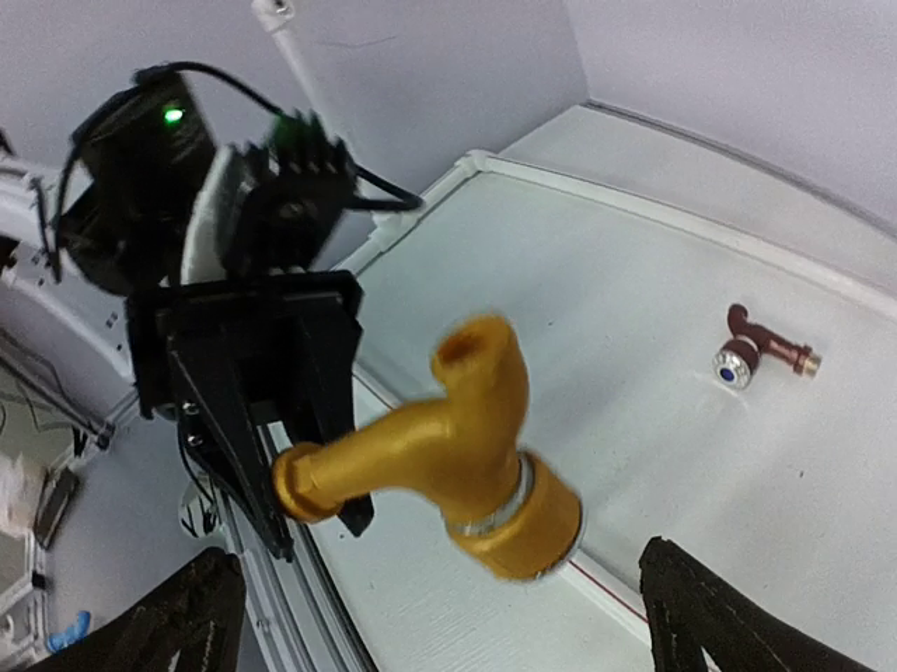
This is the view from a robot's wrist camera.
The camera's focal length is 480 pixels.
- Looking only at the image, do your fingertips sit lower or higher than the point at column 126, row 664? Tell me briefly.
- The fingertips are higher in the image.
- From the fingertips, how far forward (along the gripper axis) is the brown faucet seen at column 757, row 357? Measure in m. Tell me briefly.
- Around 0.255 m to go.
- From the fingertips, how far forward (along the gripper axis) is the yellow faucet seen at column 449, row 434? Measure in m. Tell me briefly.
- Around 0.023 m to go.
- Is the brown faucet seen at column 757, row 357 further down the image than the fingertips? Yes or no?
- No.
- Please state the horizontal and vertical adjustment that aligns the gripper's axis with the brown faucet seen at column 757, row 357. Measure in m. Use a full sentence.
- It's 0.280 m right and 0.090 m down in the gripper's frame.
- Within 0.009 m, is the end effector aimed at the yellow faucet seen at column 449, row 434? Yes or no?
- No
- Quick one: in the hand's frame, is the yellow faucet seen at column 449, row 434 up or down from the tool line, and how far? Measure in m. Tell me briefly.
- Go 0.022 m up.
